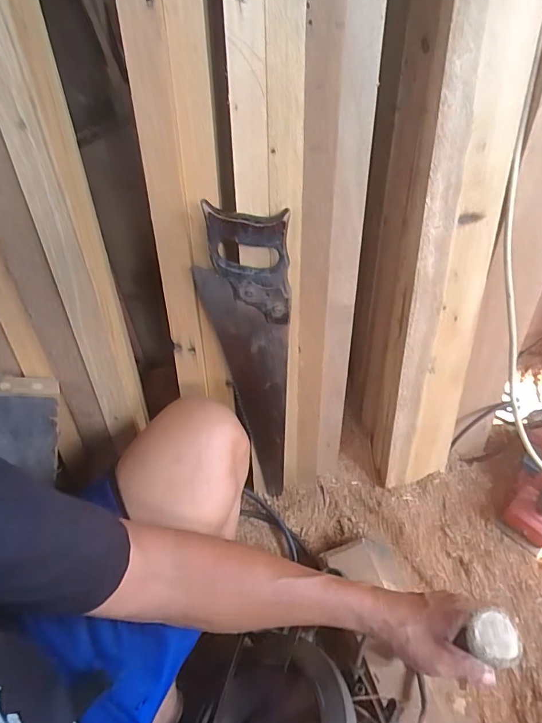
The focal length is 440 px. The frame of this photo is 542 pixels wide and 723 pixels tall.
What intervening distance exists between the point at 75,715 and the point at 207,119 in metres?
0.526

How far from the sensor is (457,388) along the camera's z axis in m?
0.694

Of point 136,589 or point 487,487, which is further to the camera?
point 487,487

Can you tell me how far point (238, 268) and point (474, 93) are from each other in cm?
33.3

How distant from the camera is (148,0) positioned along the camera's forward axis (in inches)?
14.63

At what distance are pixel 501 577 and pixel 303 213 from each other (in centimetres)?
63.7

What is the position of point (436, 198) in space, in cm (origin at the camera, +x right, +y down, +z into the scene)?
(20.6, -20.2, 55.8)

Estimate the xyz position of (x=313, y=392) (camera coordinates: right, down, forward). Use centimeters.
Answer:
(6.1, 4.5, 64.2)

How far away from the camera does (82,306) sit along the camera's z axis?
1.569 ft

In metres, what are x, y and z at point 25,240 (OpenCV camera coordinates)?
(-0.233, -0.114, 0.425)

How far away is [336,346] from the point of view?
0.615 meters

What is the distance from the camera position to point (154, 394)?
0.826m

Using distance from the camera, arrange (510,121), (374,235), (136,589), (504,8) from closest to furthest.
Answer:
(136,589), (504,8), (510,121), (374,235)

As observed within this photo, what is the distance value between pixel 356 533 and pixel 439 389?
10.81 inches

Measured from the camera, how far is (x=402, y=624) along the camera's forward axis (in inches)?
16.73

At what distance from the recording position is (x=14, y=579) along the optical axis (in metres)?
0.288

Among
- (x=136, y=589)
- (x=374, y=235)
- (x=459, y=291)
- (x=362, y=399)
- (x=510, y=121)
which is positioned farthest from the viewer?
(x=362, y=399)

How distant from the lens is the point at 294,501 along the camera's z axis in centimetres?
75.6

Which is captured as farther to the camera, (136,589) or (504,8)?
(504,8)

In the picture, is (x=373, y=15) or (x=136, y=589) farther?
(x=373, y=15)

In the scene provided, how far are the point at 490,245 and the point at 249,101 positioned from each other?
37.4 cm

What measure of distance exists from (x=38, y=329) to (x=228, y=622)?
14.33 inches

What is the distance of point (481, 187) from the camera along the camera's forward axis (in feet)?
1.848
